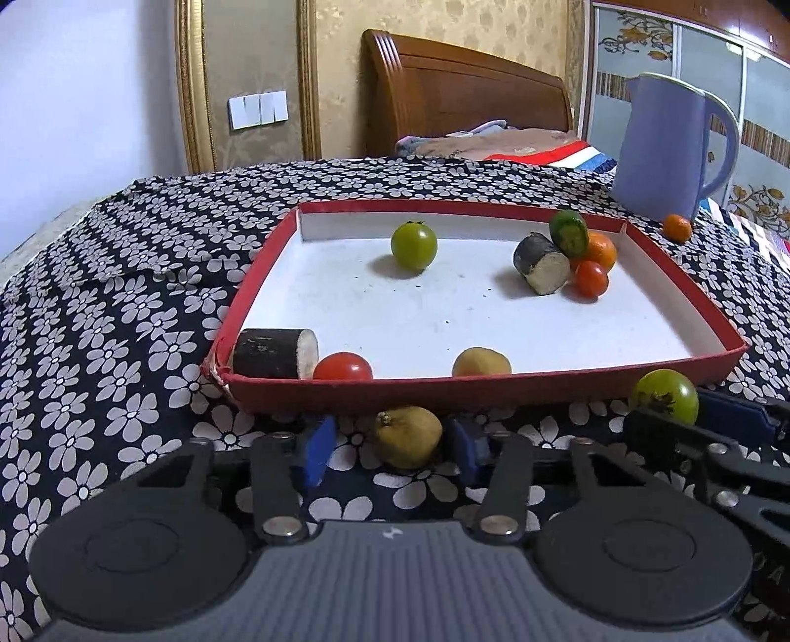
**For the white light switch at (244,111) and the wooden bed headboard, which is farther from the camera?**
the wooden bed headboard

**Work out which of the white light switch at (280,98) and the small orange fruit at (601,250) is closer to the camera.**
the small orange fruit

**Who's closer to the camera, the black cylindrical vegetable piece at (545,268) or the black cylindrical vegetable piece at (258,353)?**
the black cylindrical vegetable piece at (258,353)

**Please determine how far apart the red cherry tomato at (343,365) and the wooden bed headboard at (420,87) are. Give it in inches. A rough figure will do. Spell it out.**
fifty-two inches

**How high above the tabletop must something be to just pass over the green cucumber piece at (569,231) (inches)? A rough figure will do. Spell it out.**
two inches

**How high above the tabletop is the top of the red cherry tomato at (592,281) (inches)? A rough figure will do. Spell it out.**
one inch

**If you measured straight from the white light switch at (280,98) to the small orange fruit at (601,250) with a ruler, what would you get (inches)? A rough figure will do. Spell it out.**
thirty-eight inches

